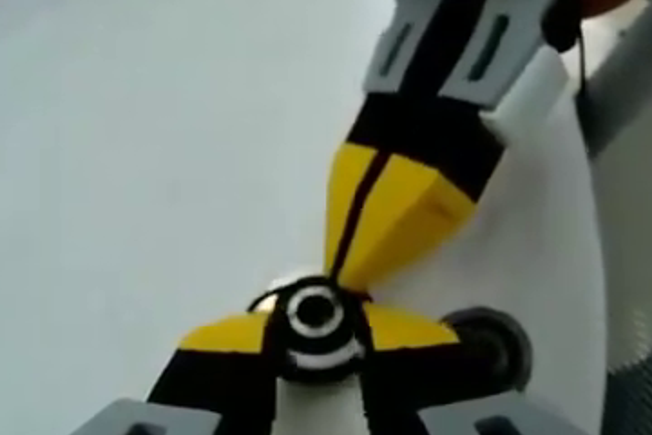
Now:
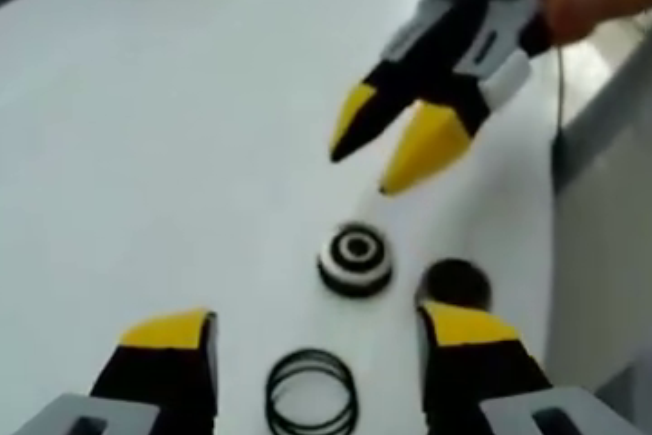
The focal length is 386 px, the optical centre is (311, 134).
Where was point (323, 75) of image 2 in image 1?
[270, 42]
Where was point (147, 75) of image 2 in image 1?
[66, 75]
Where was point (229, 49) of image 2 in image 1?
[159, 29]
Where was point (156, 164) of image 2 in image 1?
[62, 191]
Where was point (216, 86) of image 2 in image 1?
[139, 76]
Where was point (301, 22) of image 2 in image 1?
out of view
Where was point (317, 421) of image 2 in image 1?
out of view
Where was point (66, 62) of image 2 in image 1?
out of view
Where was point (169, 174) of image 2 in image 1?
[74, 205]
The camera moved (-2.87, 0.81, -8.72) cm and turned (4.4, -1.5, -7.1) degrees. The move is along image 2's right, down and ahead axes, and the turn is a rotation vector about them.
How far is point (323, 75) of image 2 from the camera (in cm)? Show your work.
Match in image 1: (270, 42)
Lens distortion: small
Without the rotation = (270, 42) rotated by (-4.4, 1.5, 7.1) degrees = (290, 69)
Disparity in x = 290 − 323 = -33 px
Pixels from centre = 290 − 311 = -21 px
Depth = (focal length × move right − pixels from centre × move ahead) / disparity = (386 × (-2.87) − (-21) × (-8.72)) / (-33) = (-1107.82 − 183.12) / (-33) = -1290.94 / (-33) = 39.1 cm
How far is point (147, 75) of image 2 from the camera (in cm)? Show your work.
Match in image 1: (66, 75)
Lens distortion: too large to triangulate
Depth ≈ 40.0 cm
